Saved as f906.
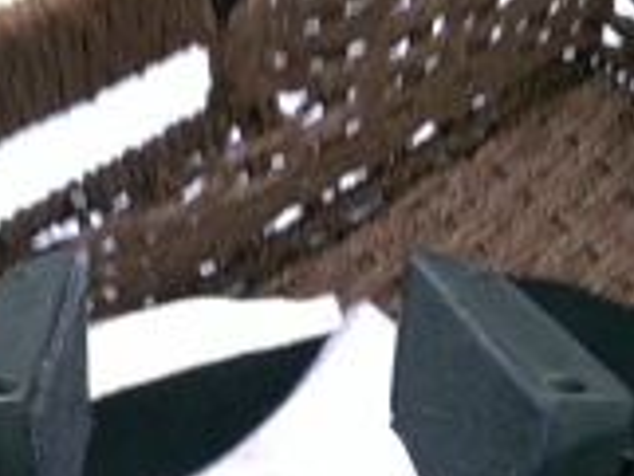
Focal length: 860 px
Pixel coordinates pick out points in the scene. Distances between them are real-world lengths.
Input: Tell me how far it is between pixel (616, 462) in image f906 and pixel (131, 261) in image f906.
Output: It's about 6 inches.
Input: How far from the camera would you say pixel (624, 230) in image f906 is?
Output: Maybe 10 inches.
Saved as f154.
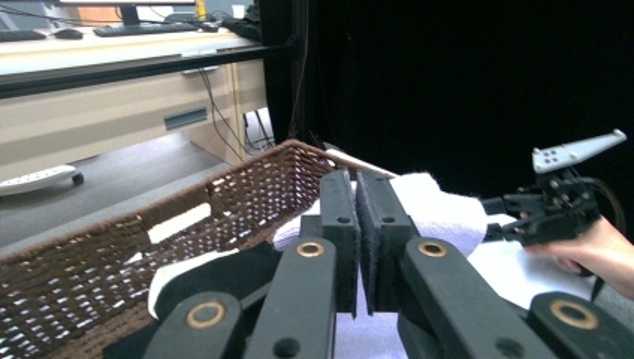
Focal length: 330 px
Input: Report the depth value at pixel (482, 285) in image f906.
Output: That's 4 inches.
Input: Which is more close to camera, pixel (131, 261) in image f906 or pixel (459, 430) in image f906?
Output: Pretty sure it's pixel (459, 430) in image f906.
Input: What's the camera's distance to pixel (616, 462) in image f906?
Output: It's about 3 inches away.
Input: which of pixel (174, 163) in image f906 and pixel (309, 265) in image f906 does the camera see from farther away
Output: The farther one is pixel (309, 265) in image f906.
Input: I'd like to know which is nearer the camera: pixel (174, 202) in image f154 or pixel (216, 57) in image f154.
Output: Pixel (174, 202) in image f154, by the look of it.
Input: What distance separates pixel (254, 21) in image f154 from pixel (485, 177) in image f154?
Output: About 48 inches.
